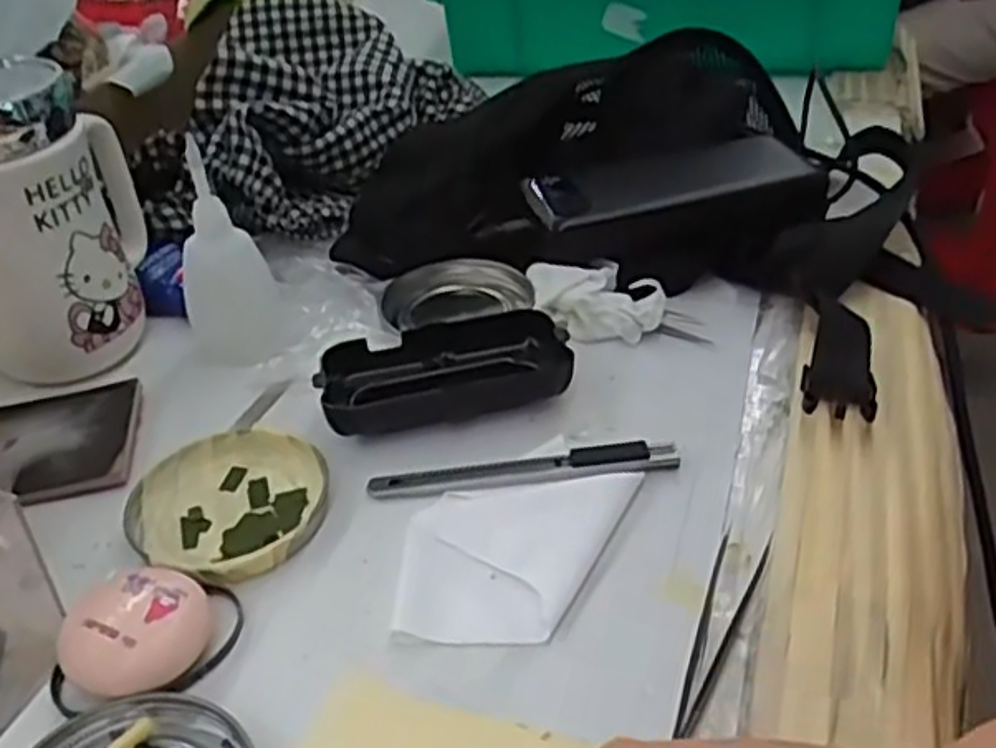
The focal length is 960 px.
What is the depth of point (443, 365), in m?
0.424
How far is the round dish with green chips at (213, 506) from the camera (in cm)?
38.9
